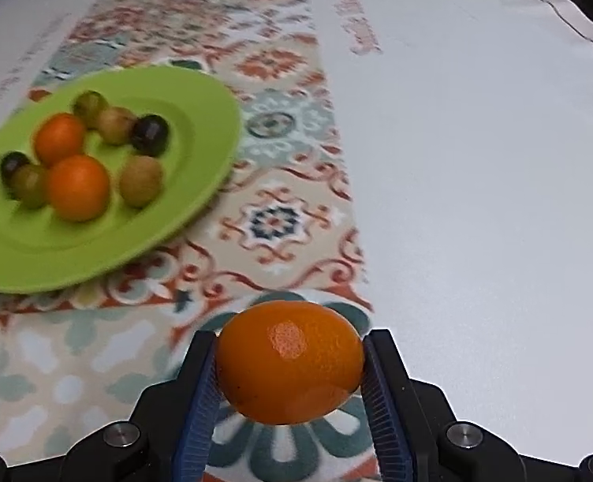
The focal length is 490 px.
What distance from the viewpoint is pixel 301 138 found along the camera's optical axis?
0.31 metres

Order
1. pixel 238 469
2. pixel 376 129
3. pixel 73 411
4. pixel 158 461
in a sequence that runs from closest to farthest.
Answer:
1. pixel 158 461
2. pixel 238 469
3. pixel 73 411
4. pixel 376 129

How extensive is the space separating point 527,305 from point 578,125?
165mm

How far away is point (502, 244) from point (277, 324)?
0.17 m

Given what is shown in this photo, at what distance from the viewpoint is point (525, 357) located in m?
0.19

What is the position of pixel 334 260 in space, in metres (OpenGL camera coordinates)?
(0.019, -0.010, -0.237)

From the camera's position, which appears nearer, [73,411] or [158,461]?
[158,461]

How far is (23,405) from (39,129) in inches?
7.29

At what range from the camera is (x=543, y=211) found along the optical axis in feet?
0.80

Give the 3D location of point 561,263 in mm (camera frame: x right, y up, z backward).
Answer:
(133, -13, -219)

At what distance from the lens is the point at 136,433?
76 millimetres

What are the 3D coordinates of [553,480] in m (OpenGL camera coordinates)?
(0.043, -0.041, -0.067)

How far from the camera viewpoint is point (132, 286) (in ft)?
0.78

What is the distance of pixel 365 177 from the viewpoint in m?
0.28

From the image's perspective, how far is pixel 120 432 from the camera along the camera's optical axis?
7.7 cm

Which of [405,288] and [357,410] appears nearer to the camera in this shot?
[357,410]

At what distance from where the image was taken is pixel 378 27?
41.0cm

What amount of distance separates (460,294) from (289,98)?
0.20m

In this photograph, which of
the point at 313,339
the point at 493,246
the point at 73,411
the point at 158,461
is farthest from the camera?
the point at 493,246

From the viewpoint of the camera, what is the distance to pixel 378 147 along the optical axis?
29.2 centimetres

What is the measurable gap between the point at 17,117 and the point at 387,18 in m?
0.34

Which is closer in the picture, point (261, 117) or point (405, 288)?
point (405, 288)
